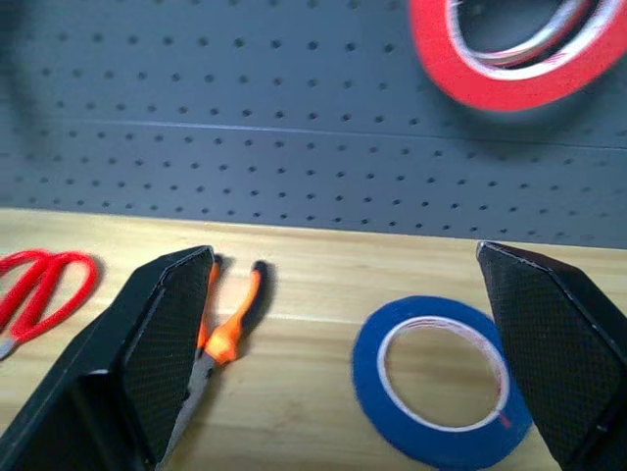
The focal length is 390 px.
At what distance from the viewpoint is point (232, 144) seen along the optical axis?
1.017 ft

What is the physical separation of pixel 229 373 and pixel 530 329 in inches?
8.30

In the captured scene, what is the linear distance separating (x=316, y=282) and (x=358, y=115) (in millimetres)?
132

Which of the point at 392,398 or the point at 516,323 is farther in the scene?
the point at 392,398

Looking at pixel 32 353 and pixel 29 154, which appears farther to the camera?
pixel 29 154

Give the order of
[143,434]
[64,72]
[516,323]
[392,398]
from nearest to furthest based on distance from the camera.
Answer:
[143,434] → [516,323] → [392,398] → [64,72]

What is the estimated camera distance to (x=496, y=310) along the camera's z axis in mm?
94

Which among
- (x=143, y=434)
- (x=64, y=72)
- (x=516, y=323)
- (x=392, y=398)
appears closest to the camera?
(x=143, y=434)

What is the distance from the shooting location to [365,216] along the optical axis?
34.5cm

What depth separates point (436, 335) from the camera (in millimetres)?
270

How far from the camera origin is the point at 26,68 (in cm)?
27.7

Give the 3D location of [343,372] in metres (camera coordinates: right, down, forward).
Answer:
(0.022, 0.090, 0.252)

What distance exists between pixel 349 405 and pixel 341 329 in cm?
5.5

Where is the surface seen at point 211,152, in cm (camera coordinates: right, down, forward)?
(-8.0, -6.8, 31.6)

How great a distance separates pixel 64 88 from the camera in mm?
287

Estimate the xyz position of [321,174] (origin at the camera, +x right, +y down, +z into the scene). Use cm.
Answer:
(1.1, -5.1, 32.1)

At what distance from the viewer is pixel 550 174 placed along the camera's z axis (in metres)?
0.303

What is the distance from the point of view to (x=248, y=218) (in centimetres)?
35.9

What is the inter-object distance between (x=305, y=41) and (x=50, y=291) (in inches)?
10.57

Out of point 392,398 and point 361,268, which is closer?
point 392,398

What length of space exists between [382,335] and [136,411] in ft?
0.733

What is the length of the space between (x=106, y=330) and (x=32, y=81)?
30.9cm

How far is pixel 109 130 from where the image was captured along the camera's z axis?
30.9 centimetres
